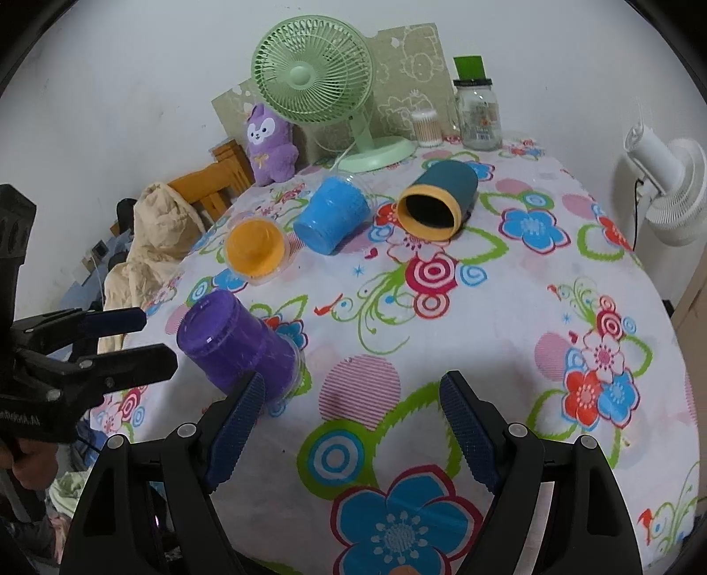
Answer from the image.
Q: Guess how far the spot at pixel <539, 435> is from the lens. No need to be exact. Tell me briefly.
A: The spot at pixel <539, 435> sits about 12 centimetres away.
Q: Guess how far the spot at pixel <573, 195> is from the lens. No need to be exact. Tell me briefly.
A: The spot at pixel <573, 195> sits about 25 centimetres away.
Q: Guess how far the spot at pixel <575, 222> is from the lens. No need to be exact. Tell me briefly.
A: The spot at pixel <575, 222> sits about 22 centimetres away.
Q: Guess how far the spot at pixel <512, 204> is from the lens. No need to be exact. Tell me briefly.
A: The spot at pixel <512, 204> sits about 27 centimetres away.
